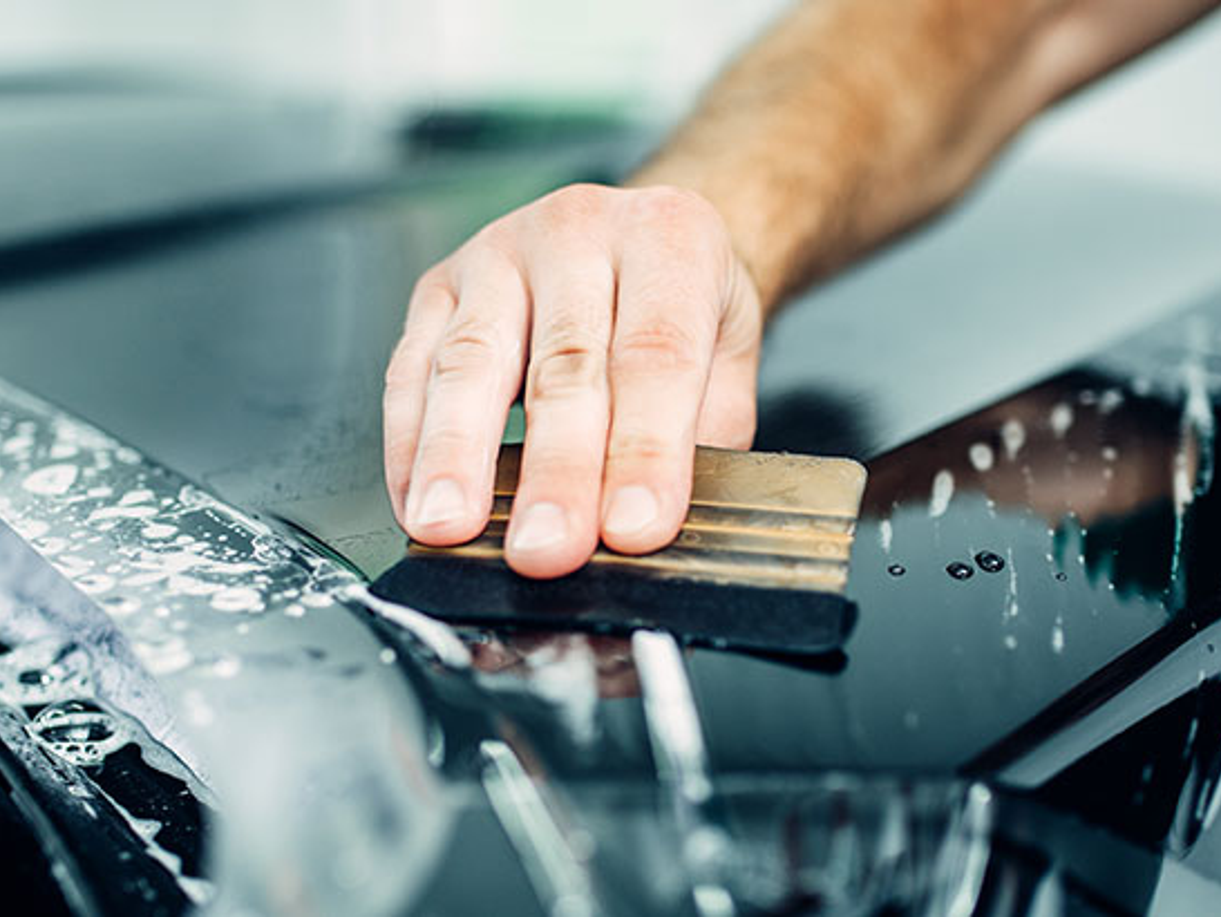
Operator: What distance separates the tan wooden squeegee blade from the camera?
Robot: 35 centimeters
Operator: the depth at the squeegee tool?
Robot: 33 centimeters
Operator: dist the tan wooden squeegee blade at (727, 522) to the black felt edge on squeegee at (622, 607)?
Robot: 3 centimeters
